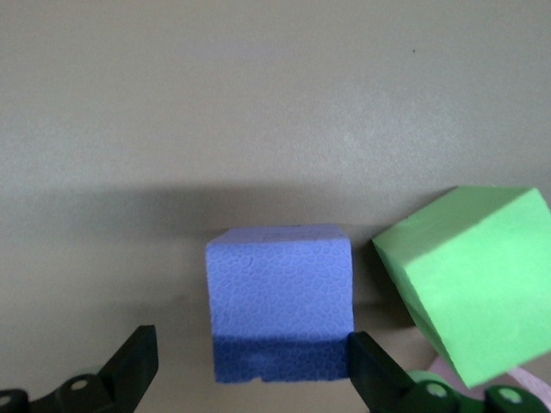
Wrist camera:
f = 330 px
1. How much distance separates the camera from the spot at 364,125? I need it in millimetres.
180 mm
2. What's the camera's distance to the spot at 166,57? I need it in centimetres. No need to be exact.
18 cm
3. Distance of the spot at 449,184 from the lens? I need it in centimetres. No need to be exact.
18 cm
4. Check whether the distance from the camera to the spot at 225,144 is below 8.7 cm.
no
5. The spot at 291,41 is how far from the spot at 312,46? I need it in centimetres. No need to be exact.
1 cm
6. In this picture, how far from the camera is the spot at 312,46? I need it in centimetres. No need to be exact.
18 cm
